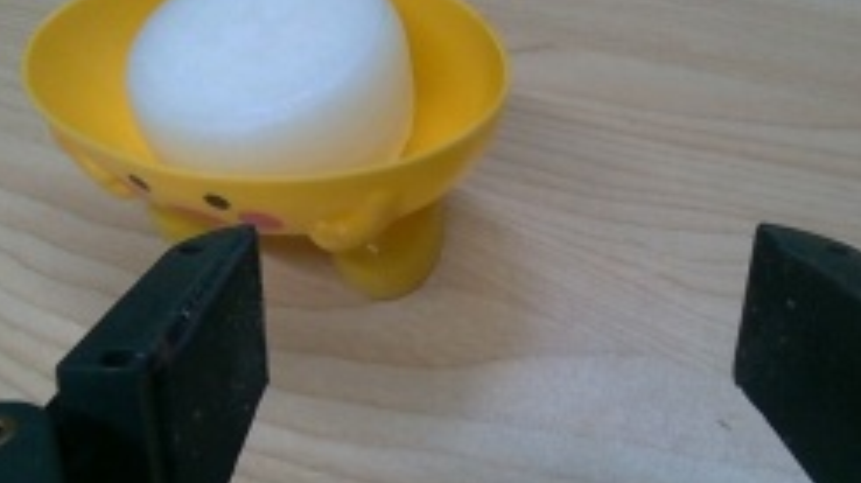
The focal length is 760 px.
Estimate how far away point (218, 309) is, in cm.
8.4
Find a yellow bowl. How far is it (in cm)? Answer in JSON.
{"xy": [365, 211], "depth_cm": 16.2}
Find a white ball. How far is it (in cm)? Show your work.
Position in the image: (267, 64)
Edge pixels: (131, 64), (407, 64)
Apparent span = 407 - 131 = 276 px
Actual span ~ 6.2 cm
Depth = focal length * actual span / apparent span = 760 * 6.2 / 276 = 17.1 cm
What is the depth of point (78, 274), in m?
0.22
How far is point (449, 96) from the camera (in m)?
0.19
